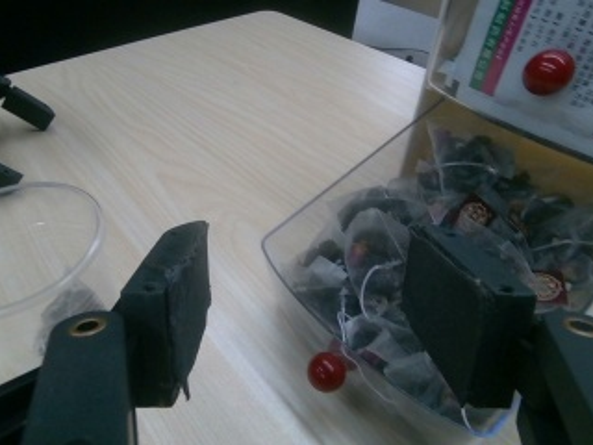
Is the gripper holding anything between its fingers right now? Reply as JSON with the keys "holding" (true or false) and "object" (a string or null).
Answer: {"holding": false, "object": null}
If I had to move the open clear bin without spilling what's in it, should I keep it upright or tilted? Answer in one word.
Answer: Upright
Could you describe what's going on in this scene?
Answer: A dark two-fingered gripper reaches over a light wooden table, with its right finger over a clear bin full of small bags with strings that look like tea bags. Shiny red balls or knobs can be seen on and near the bin, and a labelled panel stands above it. On the left is a clear round container with a pale bag in or beside it.
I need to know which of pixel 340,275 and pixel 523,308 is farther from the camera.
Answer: Pixel 340,275
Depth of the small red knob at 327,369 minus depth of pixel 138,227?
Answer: -0.105 m
